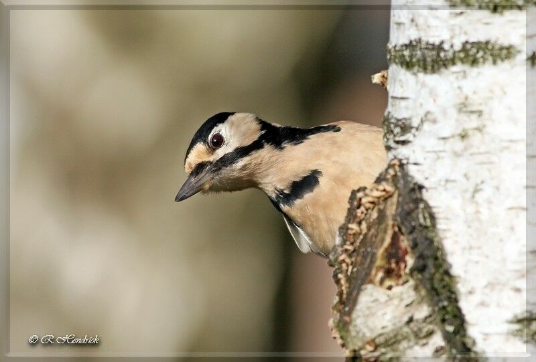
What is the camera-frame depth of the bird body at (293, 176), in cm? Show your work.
Edge pixels: (205, 120), (367, 185)
Real size across the view ≈ 7.9 cm
Apparent size = √((367 − 205)² + (185 − 120)²) = 175 px
Focal length ≈ 7860 px
Distance from the camera = focal length × real size / apparent size = 7860 × 7.9 / 175 = 354.8 cm
